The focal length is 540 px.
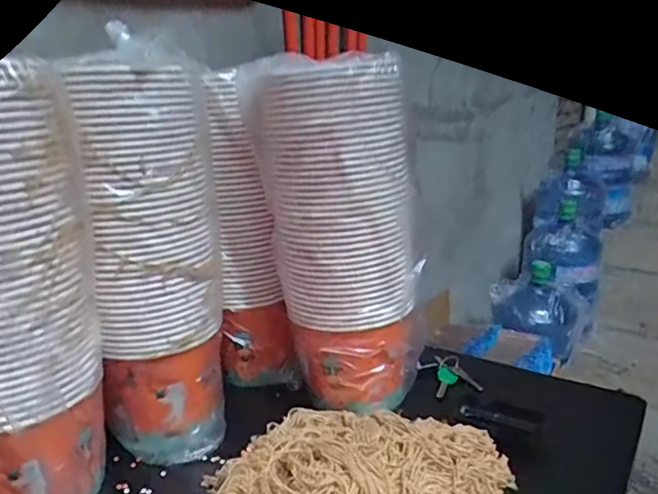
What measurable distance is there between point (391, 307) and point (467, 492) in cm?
22.2

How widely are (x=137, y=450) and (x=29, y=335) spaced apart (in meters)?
0.259

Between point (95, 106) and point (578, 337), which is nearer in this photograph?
point (95, 106)

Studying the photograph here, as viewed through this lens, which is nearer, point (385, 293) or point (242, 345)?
point (385, 293)

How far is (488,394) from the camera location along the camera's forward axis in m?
0.731

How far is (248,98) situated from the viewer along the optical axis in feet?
2.102

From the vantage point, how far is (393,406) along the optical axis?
685 mm

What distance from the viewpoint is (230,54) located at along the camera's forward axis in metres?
0.881

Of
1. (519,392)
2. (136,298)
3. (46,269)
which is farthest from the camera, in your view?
(519,392)

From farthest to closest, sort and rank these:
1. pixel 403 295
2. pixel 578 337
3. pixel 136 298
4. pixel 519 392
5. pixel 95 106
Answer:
pixel 578 337, pixel 519 392, pixel 403 295, pixel 136 298, pixel 95 106

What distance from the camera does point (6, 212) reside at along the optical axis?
45.2 cm

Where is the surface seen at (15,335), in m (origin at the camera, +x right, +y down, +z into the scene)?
(-0.262, 0.074, 0.447)

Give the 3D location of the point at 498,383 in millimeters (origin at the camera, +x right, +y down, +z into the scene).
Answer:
(232, 187, 736)

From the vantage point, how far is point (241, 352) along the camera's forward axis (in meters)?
0.765

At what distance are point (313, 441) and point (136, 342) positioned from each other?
8.95 inches

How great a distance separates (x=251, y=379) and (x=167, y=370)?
17.7cm

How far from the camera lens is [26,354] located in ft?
1.482

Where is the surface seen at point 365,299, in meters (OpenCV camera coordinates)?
(0.044, 0.064, 0.653)

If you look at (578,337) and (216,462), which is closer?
(216,462)

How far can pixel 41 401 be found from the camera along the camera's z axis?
0.466 m

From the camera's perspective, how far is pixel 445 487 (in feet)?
1.658

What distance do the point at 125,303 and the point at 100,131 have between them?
0.604ft

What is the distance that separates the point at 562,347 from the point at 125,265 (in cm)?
162.8
